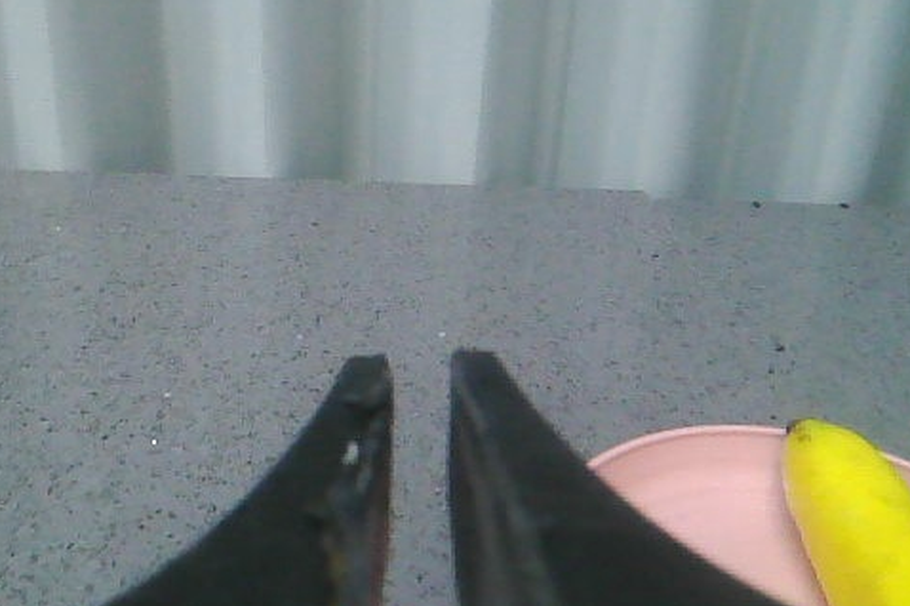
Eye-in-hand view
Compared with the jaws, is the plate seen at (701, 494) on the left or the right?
Right.
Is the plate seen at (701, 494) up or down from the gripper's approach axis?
Down.
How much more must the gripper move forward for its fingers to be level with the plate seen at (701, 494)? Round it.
8 in.
